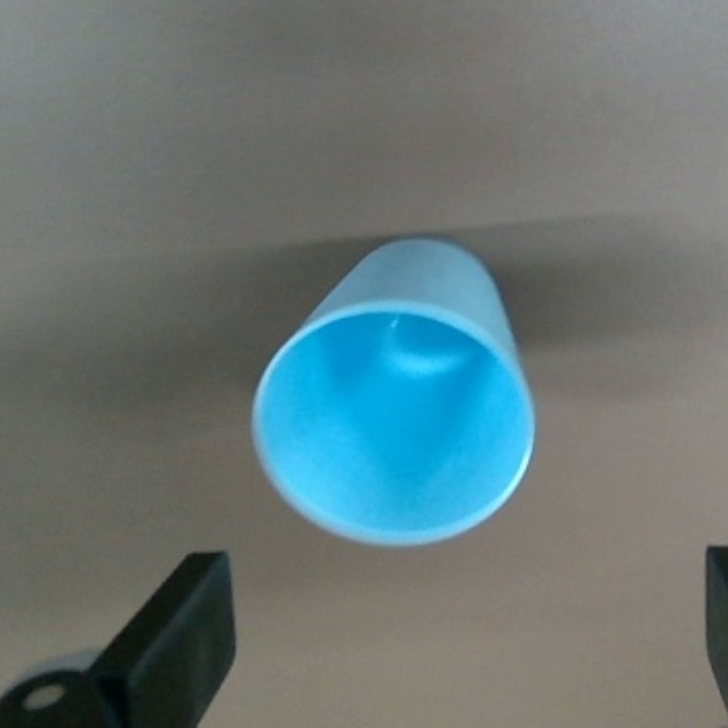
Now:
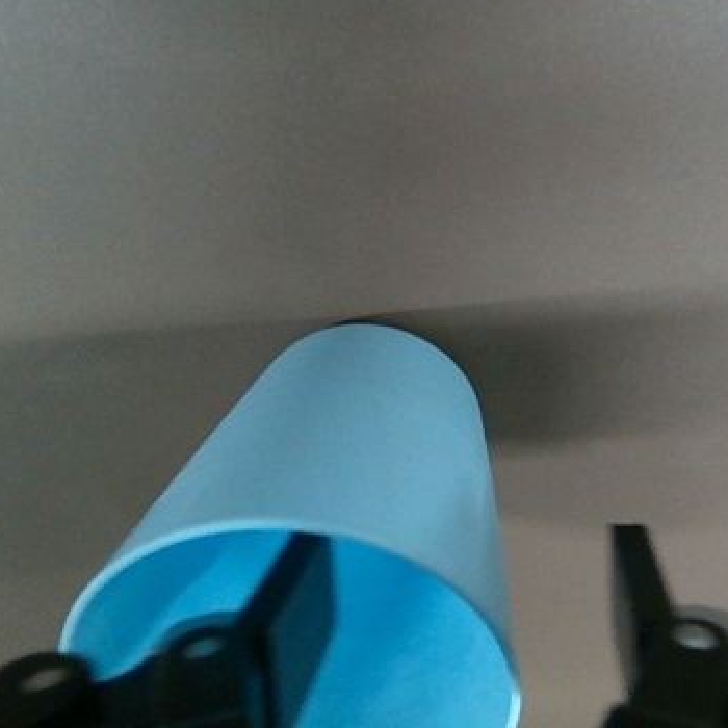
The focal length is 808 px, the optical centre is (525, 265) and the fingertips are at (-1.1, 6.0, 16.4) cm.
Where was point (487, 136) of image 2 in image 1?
[502, 109]
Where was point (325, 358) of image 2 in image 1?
[399, 251]
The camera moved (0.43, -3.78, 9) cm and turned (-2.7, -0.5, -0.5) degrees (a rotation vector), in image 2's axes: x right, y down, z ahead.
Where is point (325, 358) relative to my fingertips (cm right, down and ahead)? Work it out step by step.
Match in image 1: (399, 251)
Lens distortion: small
Without the rotation = (399, 251) rotated by (2.7, 0.5, 0.5) degrees = (406, 212)
Disparity in y = 212 - 358 = -146 px
Pixels from centre = 212 - 265 = -53 px
Depth = (focal length * move down - pixels from centre * move ahead) / disparity = (808 * (-3.78) - (-53) * 9) / (-146) = (-3054.24 - (-477)) / (-146) = -2577.24 / (-146) = 17.7 cm
Right of the camera = (x - centre x) * depth / focal length = (325 - 525) * 17.7 / 808 = -4.4 cm
Down from the camera = (y - centre y) * depth / focal length = (358 - 265) * 17.7 / 808 = 2.0 cm
From the fingertips = (right, down, depth) - fingertips = (-4.4, 2.0, 17.7) - (-1.1, 6.0, 16.4) = (-3.3, -4.0, 1.3) cm
Would closing now pinch that exact spot? no
